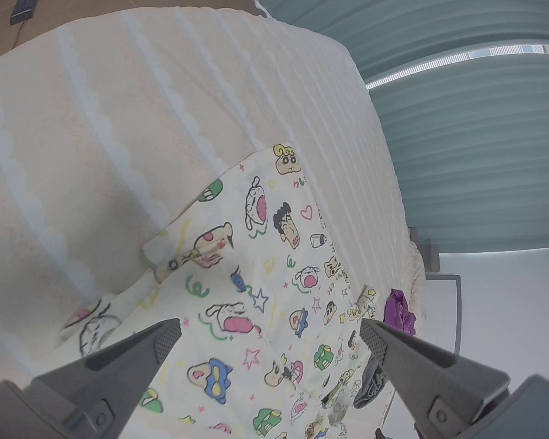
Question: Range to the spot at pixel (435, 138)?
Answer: 108.0 centimeters

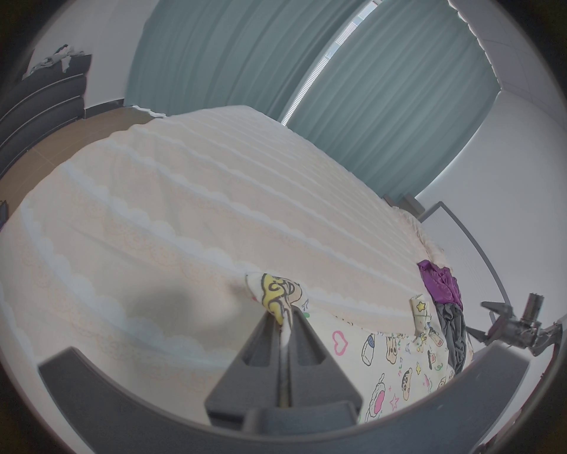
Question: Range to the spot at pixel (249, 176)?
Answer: 24.9 centimeters

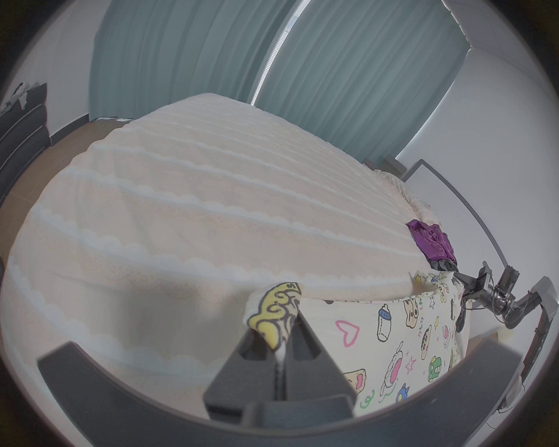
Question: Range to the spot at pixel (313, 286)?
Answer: 15.3 centimeters

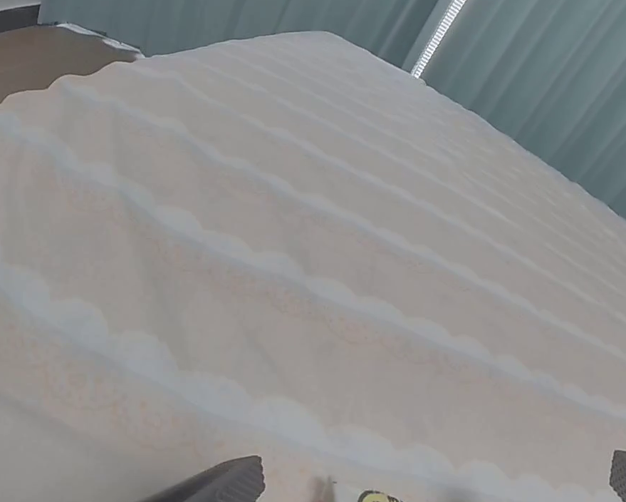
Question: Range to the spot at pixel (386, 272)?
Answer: 21.9 centimeters

